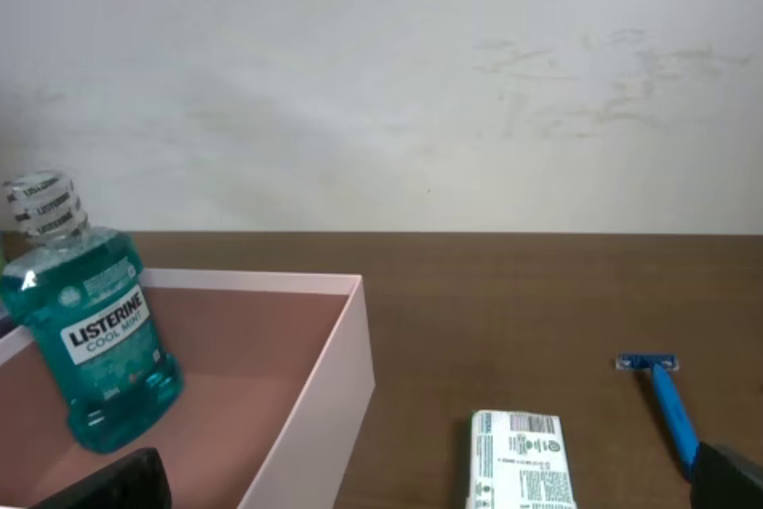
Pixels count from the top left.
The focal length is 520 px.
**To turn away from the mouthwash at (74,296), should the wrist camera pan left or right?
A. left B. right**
B. right

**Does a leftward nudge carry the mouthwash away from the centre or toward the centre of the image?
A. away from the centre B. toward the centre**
A. away from the centre

